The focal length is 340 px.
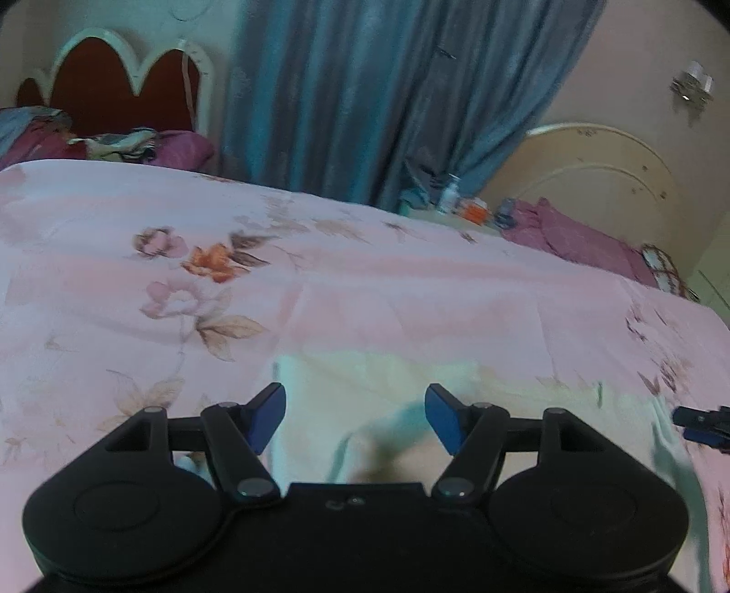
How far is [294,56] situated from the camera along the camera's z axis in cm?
103.8

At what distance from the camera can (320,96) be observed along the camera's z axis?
1.165m

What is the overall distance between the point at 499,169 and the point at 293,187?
94.0 cm

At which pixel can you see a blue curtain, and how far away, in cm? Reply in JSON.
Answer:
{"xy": [356, 101], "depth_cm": 118.5}

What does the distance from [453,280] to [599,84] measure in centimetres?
162.0

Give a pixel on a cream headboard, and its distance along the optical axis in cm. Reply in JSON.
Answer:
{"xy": [602, 173], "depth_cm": 130.9}

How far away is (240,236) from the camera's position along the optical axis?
0.300 m

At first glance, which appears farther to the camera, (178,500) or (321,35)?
(321,35)

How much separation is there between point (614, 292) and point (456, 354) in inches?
14.71

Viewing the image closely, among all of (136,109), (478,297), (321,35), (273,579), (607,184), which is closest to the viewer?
(273,579)

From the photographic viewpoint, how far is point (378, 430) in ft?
0.670

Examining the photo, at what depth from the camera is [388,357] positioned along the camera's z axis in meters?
0.248

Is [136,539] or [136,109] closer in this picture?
[136,539]

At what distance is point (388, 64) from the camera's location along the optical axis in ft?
3.471

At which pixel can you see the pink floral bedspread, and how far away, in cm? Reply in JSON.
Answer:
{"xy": [319, 282], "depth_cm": 28.3}

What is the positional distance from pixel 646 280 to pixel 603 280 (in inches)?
60.03

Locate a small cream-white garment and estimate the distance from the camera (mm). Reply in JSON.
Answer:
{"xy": [393, 387], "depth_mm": 230}

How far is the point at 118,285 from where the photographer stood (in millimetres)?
225

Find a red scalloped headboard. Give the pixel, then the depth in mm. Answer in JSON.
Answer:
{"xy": [123, 91], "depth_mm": 1050}

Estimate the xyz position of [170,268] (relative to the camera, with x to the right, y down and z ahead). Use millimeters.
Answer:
(-154, -34, 249)

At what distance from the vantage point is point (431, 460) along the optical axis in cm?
19.6

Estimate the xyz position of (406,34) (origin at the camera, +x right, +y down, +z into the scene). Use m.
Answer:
(0.183, -1.025, 0.951)
